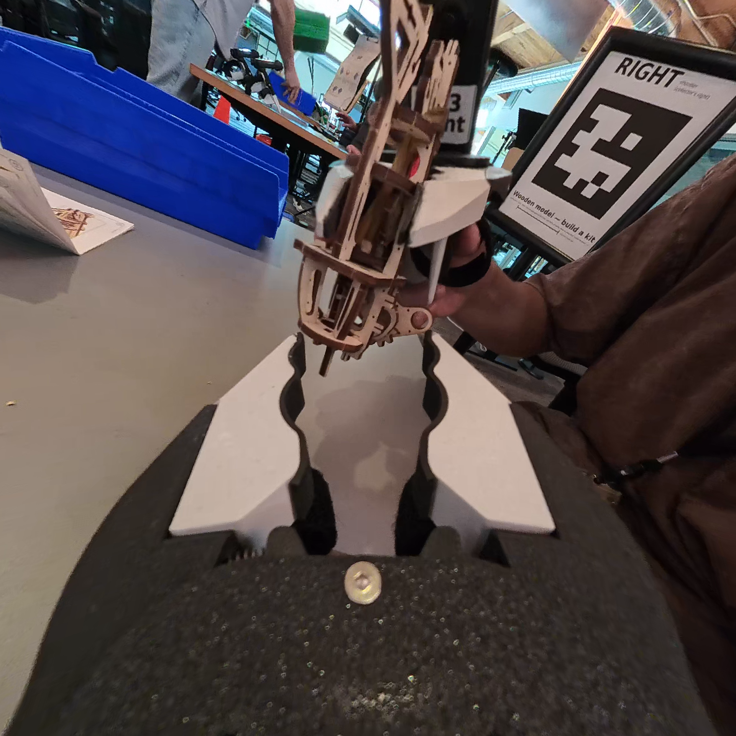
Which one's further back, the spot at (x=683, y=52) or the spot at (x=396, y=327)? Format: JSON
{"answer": "spot at (x=683, y=52)"}

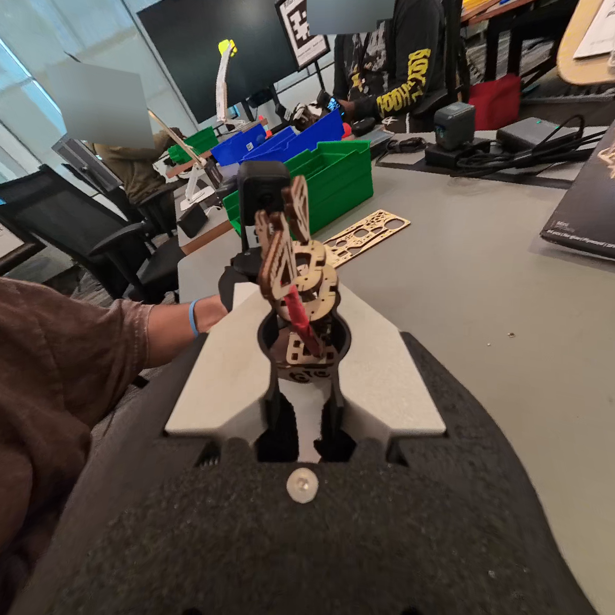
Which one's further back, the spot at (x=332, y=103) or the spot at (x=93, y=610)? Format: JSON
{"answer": "spot at (x=332, y=103)"}

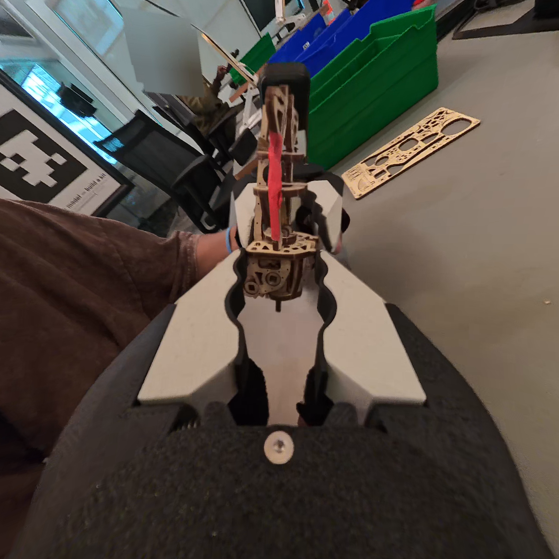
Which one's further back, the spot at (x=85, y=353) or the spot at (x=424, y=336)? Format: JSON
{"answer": "spot at (x=85, y=353)"}

